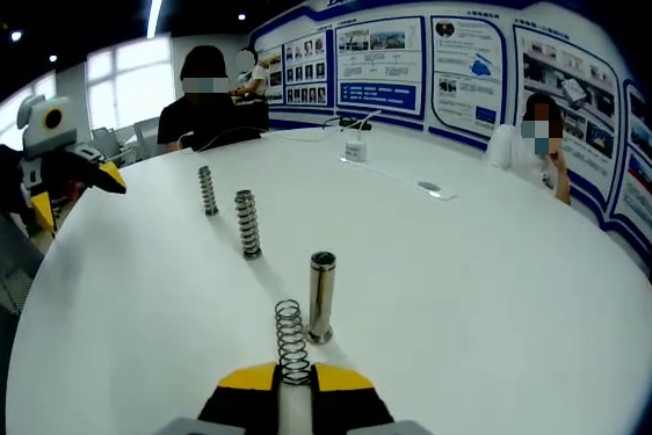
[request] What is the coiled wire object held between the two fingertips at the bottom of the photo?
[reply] It is a metal spring.
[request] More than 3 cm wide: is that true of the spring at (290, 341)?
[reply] No
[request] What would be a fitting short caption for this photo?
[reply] Robot gripper assembling parts on a white table
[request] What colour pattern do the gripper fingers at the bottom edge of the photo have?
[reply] They are black with yellow tips.
